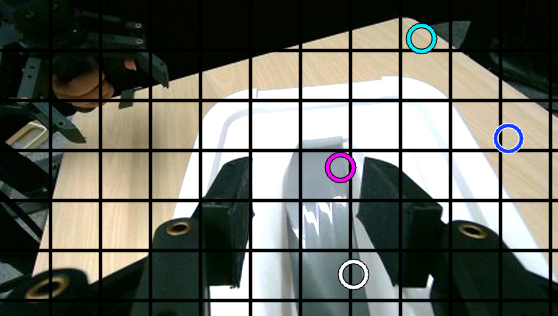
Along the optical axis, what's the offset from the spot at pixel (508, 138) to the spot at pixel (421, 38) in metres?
about 0.149 meters
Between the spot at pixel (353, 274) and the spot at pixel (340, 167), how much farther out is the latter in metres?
about 0.022 meters
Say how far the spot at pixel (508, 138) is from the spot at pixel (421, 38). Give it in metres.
about 0.233 meters
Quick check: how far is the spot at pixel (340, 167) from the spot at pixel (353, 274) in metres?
about 0.046 meters
